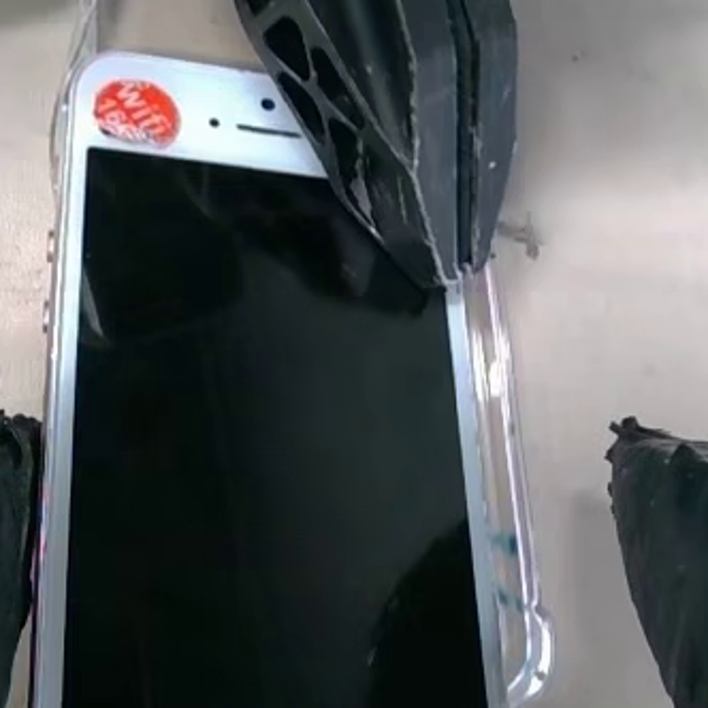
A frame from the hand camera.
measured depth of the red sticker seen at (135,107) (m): 0.118
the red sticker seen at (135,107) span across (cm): 1.2
